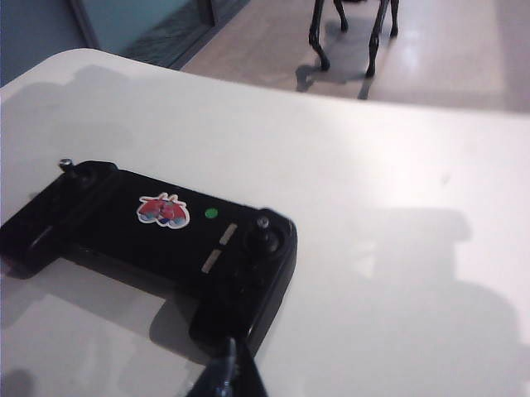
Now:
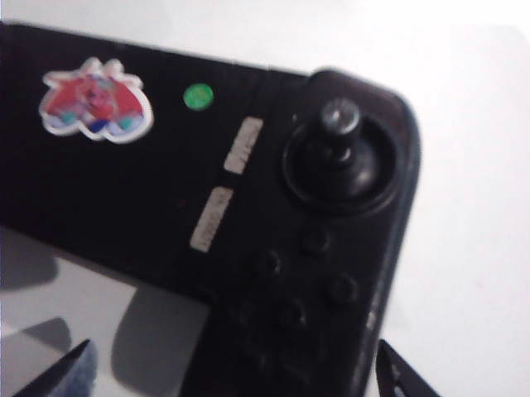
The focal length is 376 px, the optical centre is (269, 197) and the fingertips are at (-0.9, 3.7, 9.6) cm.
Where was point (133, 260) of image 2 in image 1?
[176, 273]
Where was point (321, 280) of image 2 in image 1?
[251, 278]
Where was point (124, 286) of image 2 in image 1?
[160, 299]
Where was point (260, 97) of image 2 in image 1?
[237, 216]
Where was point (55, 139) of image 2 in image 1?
[143, 224]
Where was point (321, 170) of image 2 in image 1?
[257, 242]
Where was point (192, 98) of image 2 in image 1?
[208, 213]
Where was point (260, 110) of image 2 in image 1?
[237, 220]
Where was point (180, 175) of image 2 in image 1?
[199, 243]
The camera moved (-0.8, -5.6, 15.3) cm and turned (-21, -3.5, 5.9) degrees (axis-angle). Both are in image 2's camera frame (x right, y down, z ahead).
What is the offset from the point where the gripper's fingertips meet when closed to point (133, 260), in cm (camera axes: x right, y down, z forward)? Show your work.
Match in image 1: (176, 273)
Lens distortion: small
Corrected for the turn = (176, 273) rotated by (21, 3.5, -5.9) degrees = (202, 142)
Shift in y = 142 - 260 = -118 px
Pixels from centre = 142 - 197 = -55 px
Depth = (focal length * move down - pixels from centre * move ahead) / shift = (376 * (-5.6) - (-55) * 15.3) / (-118) = (-2105.6 - (-841.5)) / (-118) = -1264.1 / (-118) = 10.7 cm
Right of the camera = (x - centre x) * depth / focal length = (133 - 269) * 10.7 / 376 = -3.9 cm
Down from the camera = (y - centre y) * depth / focal length = (260 - 197) * 10.7 / 376 = 1.8 cm
Offset = (right, down, depth) - fingertips = (-3.9, 1.8, 10.7) - (-0.9, 3.7, 9.6) = (-3.0, -1.9, 1.1) cm
Is that point where the fingertips would close? no
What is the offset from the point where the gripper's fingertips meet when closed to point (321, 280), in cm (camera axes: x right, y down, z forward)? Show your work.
Match in image 1: (251, 278)
Lens distortion: small
Corrected for the turn = (251, 278) rotated by (21, 3.5, -5.9) degrees = (275, 139)
Shift in y = 139 - 280 = -141 px
Pixels from centre = 139 - 197 = -58 px
Depth = (focal length * move down - pixels from centre * move ahead) / shift = (376 * (-5.6) - (-58) * 15.3) / (-141) = (-2105.6 - (-887.4)) / (-141) = -1218.2 / (-141) = 8.6 cm
Right of the camera = (x - centre x) * depth / focal length = (321 - 269) * 8.6 / 376 = 1.2 cm
Down from the camera = (y - centre y) * depth / focal length = (280 - 197) * 8.6 / 376 = 1.9 cm
Offset = (right, down, depth) - fingertips = (1.2, 1.9, 8.6) - (-0.9, 3.7, 9.6) = (2.1, -1.8, -1.0) cm
Is that point where the fingertips would close? no
